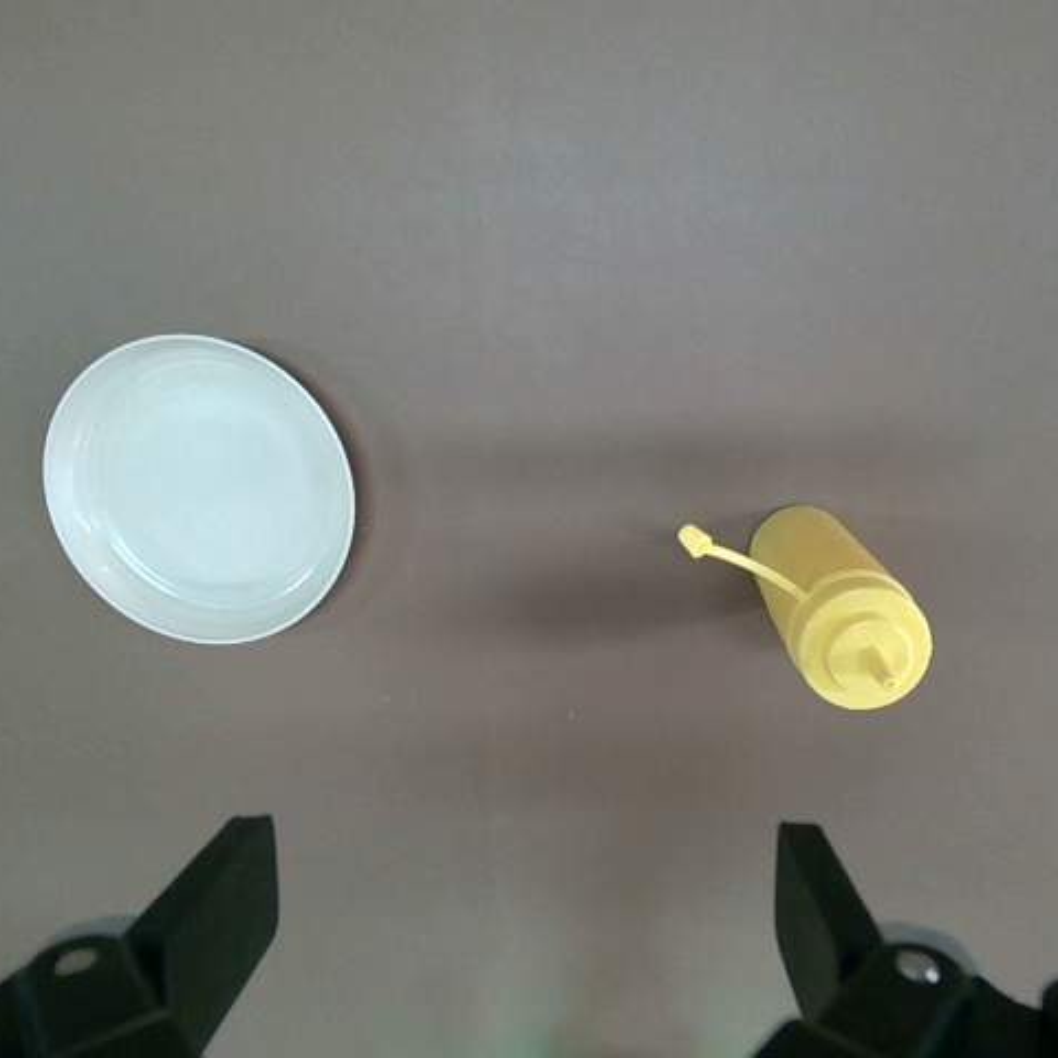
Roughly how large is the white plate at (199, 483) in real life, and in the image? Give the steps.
True span ≈ 19.8 cm
Opposite edges: (45, 489), (353, 489)
Apparent span = 353 - 45 = 308 px
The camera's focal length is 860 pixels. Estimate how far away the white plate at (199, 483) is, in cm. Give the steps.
Depth = focal length × true span / apparent span = 860 × 19.8 / 308 = 55.3 cm
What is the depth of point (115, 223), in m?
0.515
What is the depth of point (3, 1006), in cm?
10.0
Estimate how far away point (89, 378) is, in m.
0.519
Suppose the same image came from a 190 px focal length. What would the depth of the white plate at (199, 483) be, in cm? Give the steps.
Depth = focal length × true span / apparent span = 190 × 19.8 / 308 = 12.2 cm
